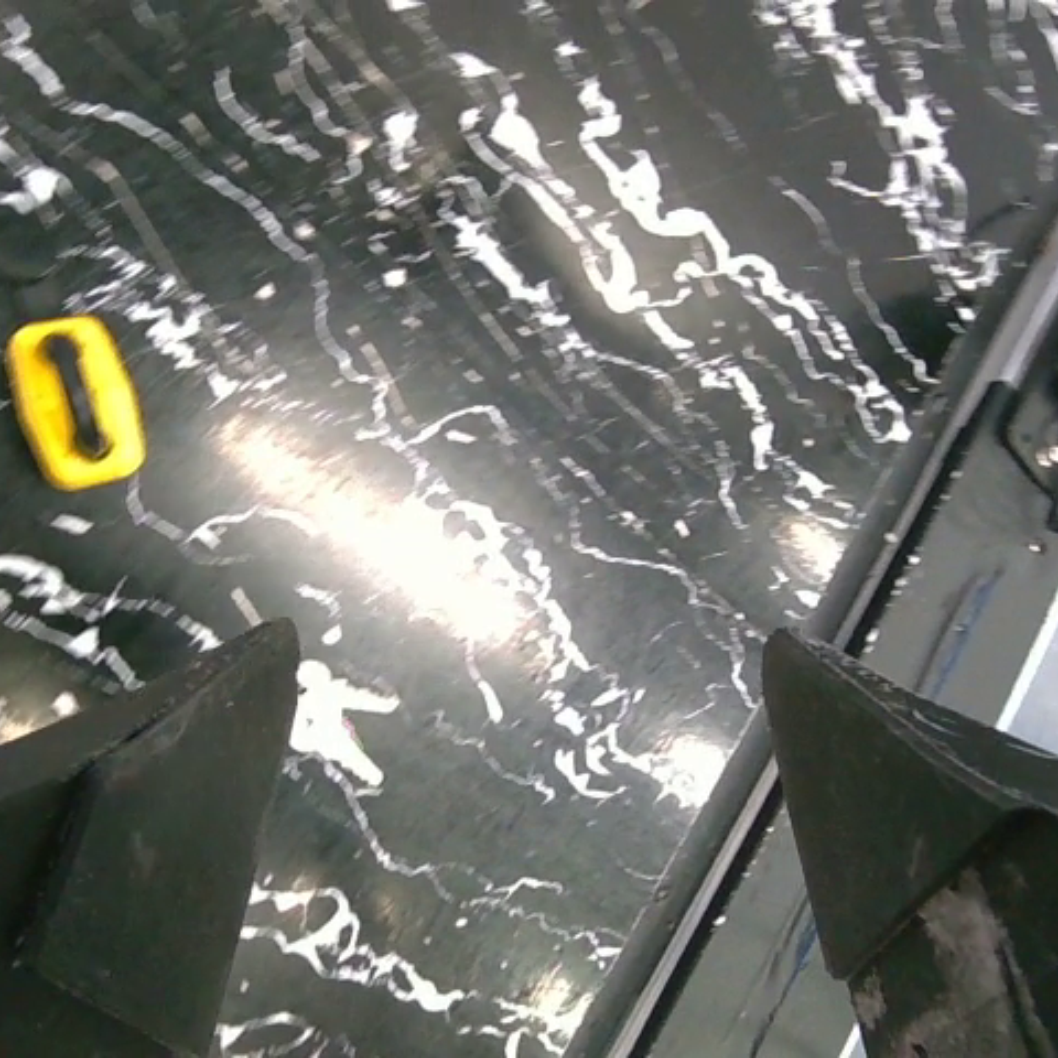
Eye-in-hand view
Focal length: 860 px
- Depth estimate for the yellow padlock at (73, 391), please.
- Roughly 26.8 centimeters from the viewpoint.
